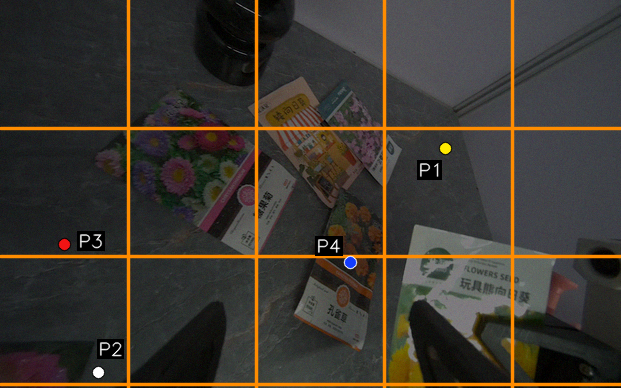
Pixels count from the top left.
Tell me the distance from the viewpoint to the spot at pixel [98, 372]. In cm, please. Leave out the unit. 16.1
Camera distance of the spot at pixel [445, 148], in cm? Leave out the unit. 55.8
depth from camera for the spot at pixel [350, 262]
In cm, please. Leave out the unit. 29.8
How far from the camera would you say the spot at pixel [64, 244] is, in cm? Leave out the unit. 17.1
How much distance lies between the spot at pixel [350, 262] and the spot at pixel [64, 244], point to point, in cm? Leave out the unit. 28.2
